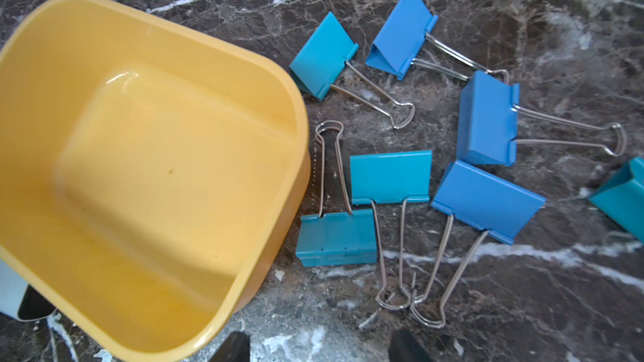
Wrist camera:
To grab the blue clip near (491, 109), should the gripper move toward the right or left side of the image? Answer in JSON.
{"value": "right"}
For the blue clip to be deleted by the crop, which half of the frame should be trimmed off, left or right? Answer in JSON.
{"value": "right"}
